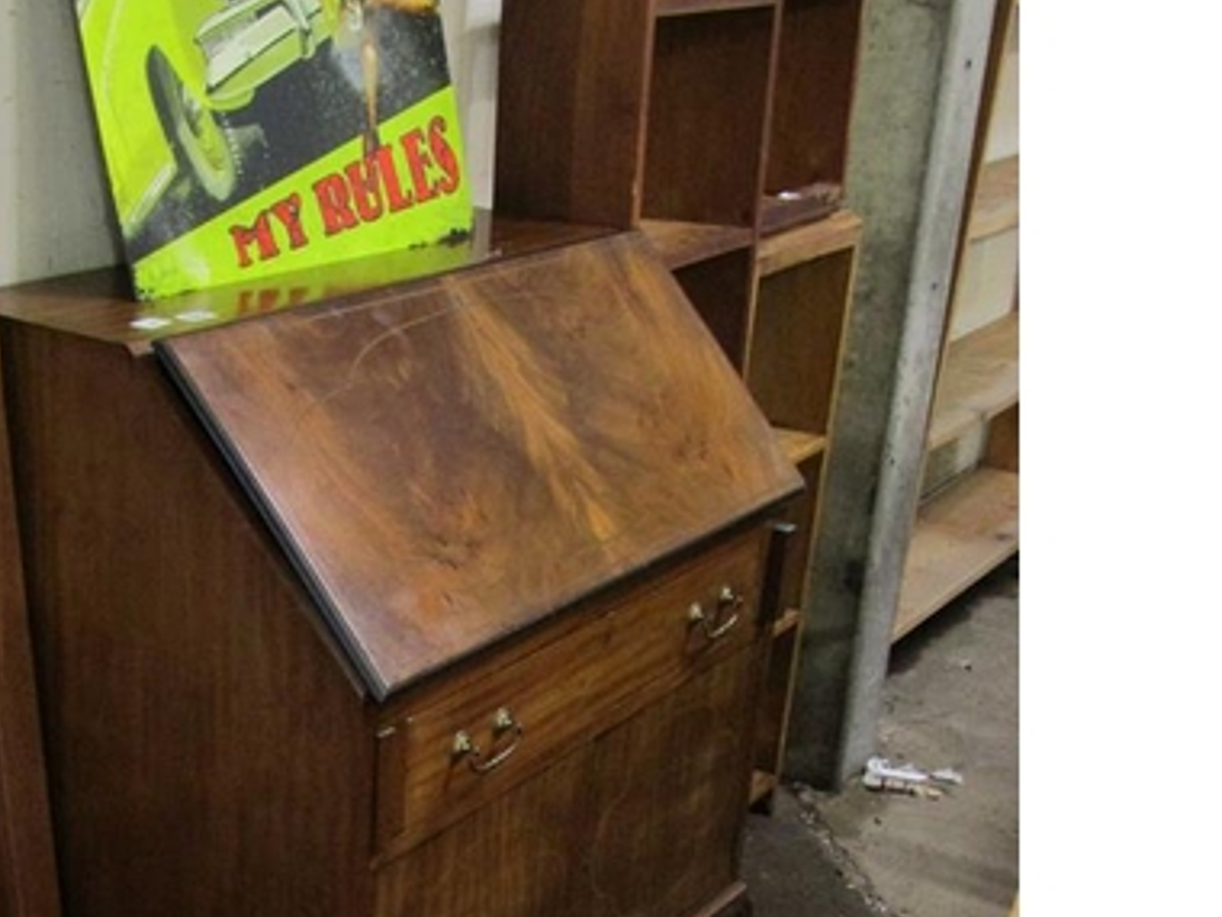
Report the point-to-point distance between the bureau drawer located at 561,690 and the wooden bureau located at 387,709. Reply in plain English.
The direct distance between the bureau drawer located at 561,690 and the wooden bureau located at 387,709 works out to 0.8 feet.
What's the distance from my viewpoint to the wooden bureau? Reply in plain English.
The z-distance from the camera to the wooden bureau is 6.6 feet.
